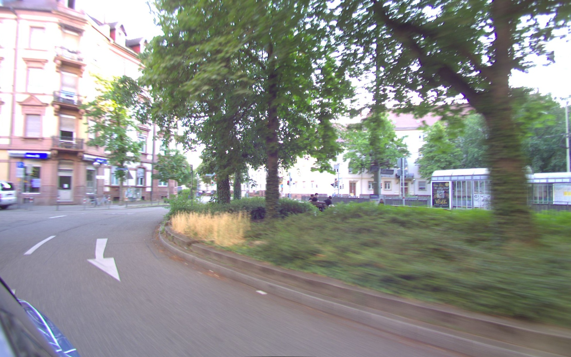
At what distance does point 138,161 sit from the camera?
28.0 metres

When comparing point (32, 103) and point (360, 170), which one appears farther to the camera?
point (360, 170)

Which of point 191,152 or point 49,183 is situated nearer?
point 191,152

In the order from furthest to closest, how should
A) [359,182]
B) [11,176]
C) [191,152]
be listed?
[359,182] → [11,176] → [191,152]

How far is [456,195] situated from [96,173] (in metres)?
26.5

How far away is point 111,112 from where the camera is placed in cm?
3005

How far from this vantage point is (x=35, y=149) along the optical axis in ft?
79.8

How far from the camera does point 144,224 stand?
44.1ft

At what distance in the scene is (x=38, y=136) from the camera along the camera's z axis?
2464 cm

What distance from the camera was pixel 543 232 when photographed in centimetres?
489

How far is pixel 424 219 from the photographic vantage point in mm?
7258

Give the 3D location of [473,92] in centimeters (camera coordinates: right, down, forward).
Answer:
(361, -155, 557)

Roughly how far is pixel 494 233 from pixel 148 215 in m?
17.9

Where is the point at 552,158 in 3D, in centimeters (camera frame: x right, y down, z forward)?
(3081, -213, 3366)

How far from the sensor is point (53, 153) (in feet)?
78.6

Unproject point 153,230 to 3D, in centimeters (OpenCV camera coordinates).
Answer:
(-498, 200, 1155)

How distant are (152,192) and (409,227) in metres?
33.5

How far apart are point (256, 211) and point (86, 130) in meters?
22.1

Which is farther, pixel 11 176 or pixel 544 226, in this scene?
pixel 11 176

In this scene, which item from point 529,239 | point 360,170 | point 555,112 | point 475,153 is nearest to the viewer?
point 529,239

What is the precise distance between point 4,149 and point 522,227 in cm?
3266

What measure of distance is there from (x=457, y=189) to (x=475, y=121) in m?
25.4

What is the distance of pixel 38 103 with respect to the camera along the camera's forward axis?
80.1 ft
